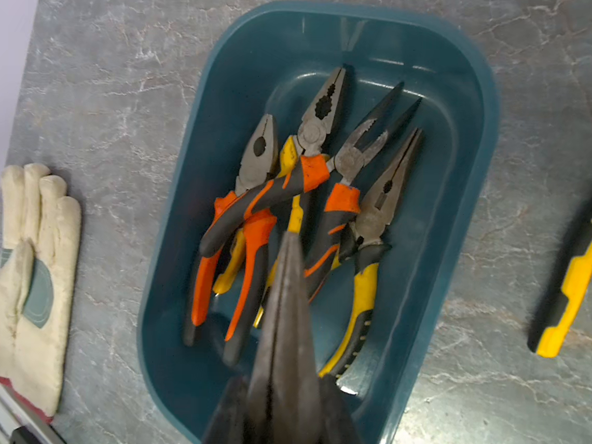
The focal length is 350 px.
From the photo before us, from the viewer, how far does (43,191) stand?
0.363 m

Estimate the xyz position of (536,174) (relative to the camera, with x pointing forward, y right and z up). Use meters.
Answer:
(0.198, 0.131, 0.025)

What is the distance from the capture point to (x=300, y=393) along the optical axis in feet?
0.259

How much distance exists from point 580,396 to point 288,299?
19.7cm

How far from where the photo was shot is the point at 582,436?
7.59 inches

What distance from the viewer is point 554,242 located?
0.641ft

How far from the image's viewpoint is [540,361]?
19.9 cm

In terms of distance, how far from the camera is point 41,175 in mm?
370

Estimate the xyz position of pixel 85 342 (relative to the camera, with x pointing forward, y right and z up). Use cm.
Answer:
(35.6, -21.9, -11.5)

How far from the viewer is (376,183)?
22.1 cm

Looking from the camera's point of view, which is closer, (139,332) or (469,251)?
(469,251)

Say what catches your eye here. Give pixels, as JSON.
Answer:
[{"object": "storage box", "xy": [471, 125]}]

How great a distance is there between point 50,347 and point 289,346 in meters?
0.404

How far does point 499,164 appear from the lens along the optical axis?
0.674ft

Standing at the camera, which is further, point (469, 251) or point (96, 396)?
point (96, 396)

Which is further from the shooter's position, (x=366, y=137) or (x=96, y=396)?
(x=96, y=396)

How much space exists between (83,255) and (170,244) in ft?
0.633

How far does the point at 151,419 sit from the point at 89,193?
0.216 metres
